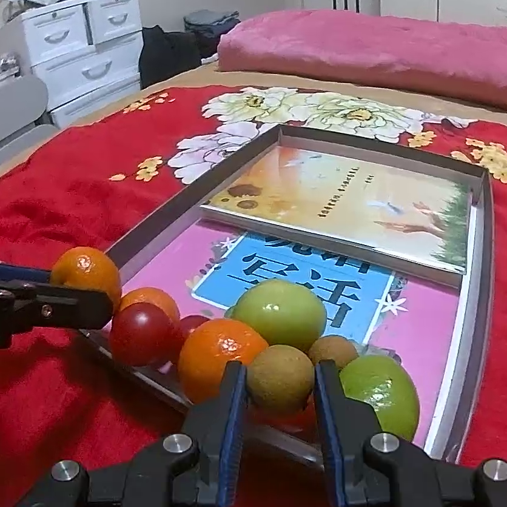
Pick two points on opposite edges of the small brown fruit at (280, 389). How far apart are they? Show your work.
Real size: about 2.3 cm
Endpoints: (280, 344), (280, 415)
Size in the image = 415 - 344 = 71 px
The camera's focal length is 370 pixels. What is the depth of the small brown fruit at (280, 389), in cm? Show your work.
Distance = focal length * real size / size in the image = 370 * 2.3 / 71 = 12.0 cm
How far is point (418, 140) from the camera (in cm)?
39.1
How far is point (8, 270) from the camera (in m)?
0.158
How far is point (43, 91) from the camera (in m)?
0.992
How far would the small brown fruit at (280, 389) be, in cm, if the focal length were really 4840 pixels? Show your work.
Distance = focal length * real size / size in the image = 4840 * 2.3 / 71 = 156.8 cm
